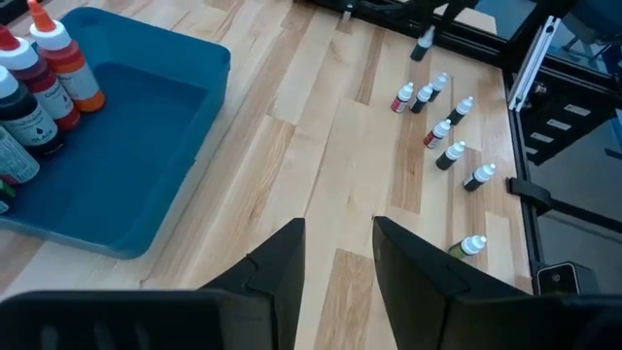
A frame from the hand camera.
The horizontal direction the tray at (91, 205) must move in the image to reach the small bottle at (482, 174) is right.
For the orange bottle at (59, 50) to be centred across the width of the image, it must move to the right.
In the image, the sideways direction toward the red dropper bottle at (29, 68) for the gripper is left.
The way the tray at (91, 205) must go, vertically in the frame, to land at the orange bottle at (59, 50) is up.
